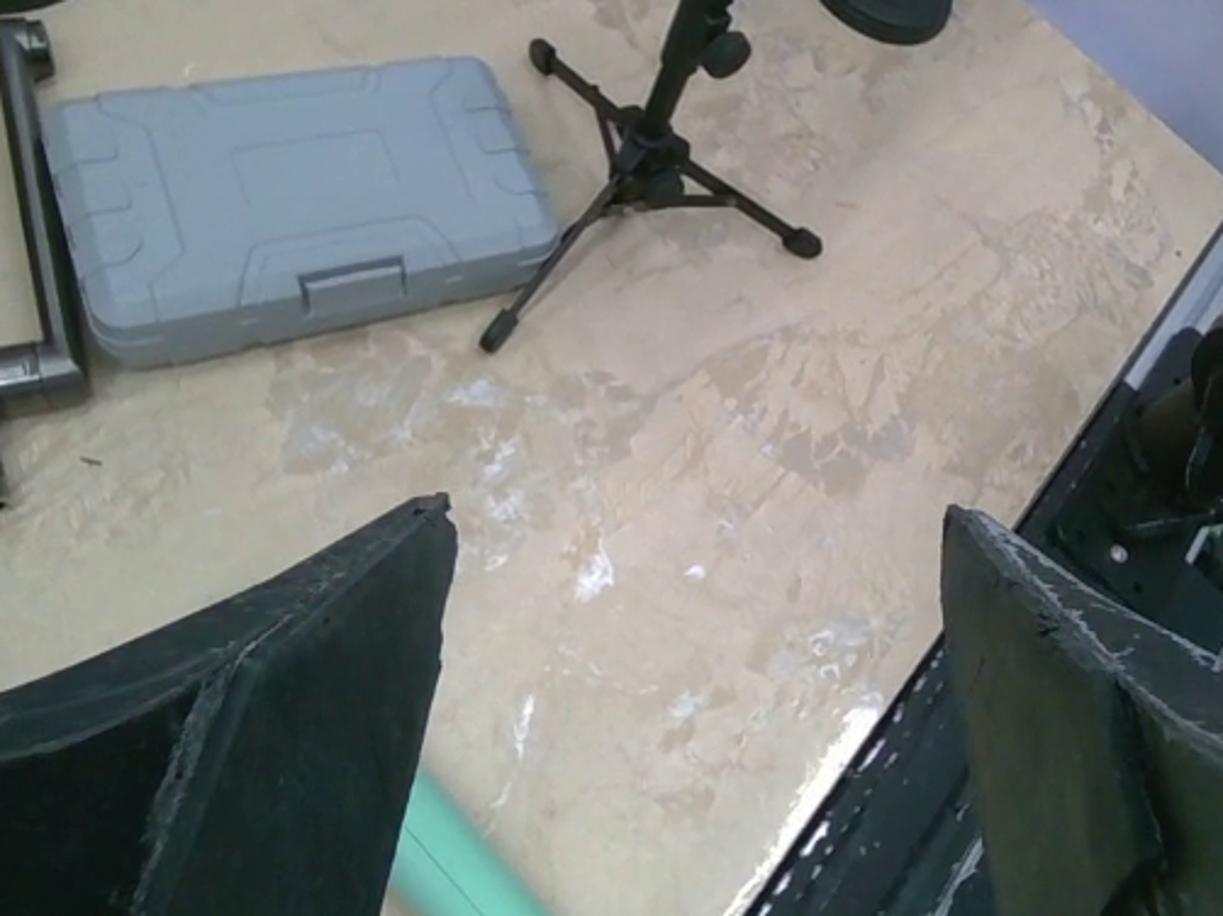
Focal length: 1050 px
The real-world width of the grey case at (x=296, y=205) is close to 0.12 meters.
